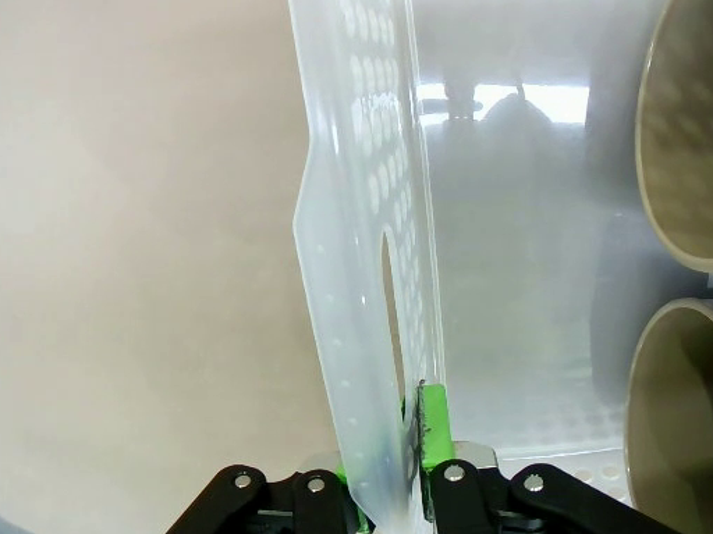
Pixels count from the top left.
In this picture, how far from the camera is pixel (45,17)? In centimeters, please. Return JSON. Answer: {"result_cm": 15.9}
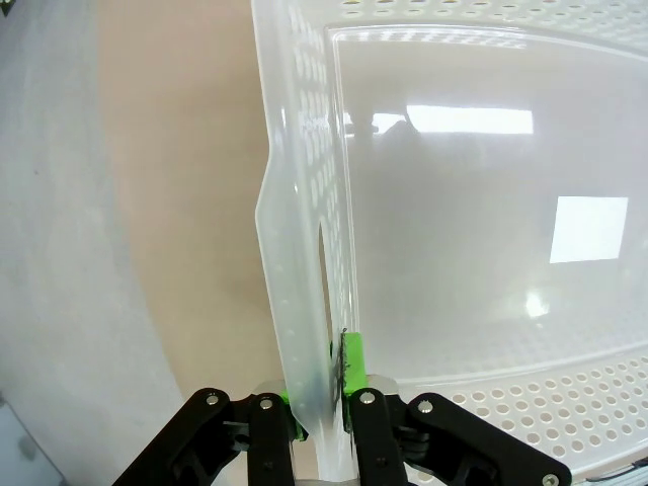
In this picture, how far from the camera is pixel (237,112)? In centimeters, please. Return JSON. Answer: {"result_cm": 16.9}
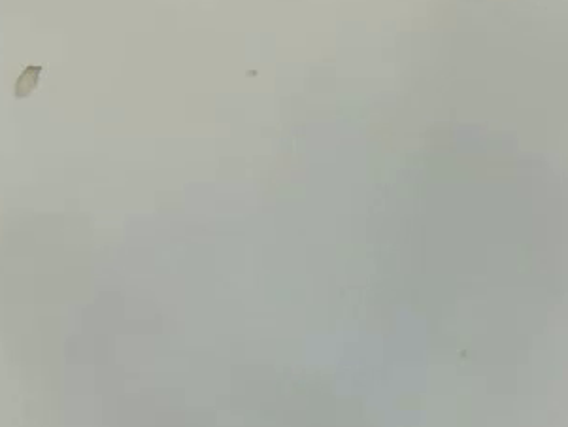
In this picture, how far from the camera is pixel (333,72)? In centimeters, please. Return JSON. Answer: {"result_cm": 29.3}
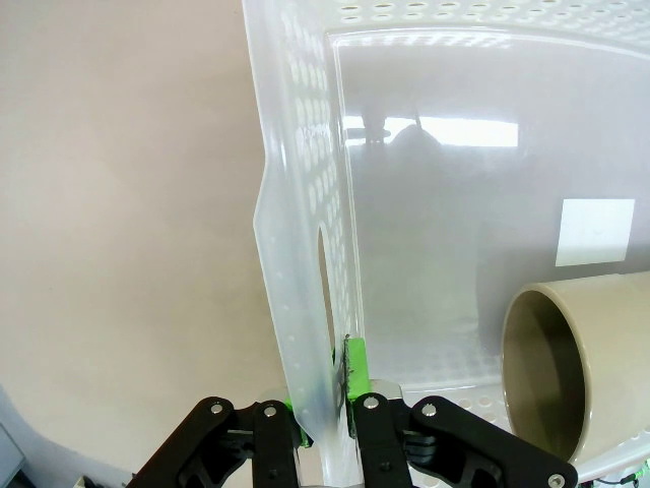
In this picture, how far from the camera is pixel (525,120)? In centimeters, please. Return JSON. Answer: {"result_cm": 13.6}
